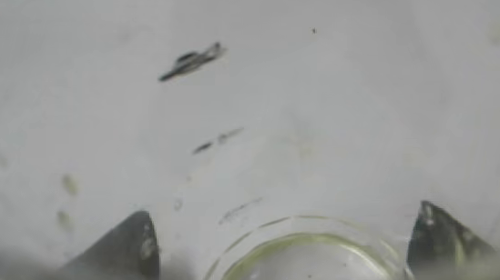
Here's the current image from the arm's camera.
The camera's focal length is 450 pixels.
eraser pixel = Not in the image
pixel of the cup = (307, 264)
